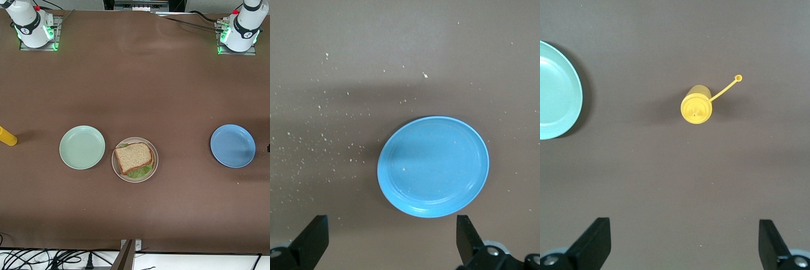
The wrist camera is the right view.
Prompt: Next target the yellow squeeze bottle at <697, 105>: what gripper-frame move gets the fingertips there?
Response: right by 0 centimetres, up by 7 centimetres, forward by 22 centimetres

